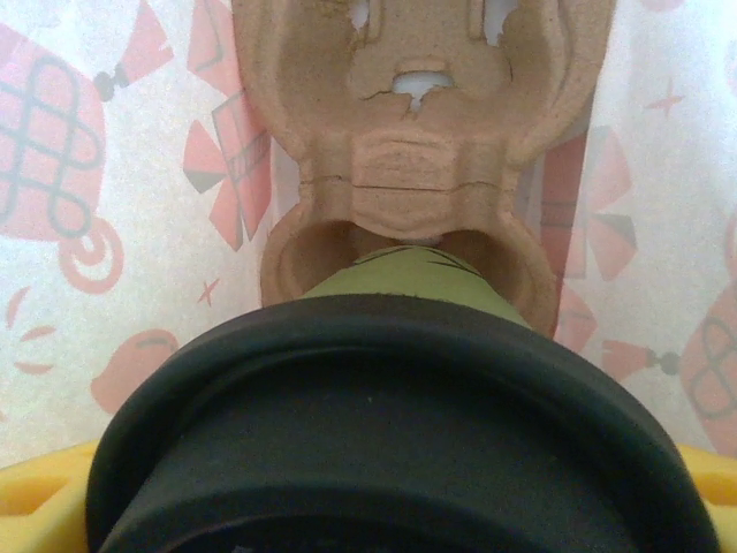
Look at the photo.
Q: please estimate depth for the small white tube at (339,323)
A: I don't see any small white tube in this image.
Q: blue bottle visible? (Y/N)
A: N
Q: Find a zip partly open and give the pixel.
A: No zip partly open in view, so I can't say.
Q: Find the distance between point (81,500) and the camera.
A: Somewhere near 6.3 centimetres.
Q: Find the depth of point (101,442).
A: The camera is 6.6 centimetres from point (101,442).
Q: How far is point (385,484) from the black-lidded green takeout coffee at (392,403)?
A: Around 1.0 centimetres.
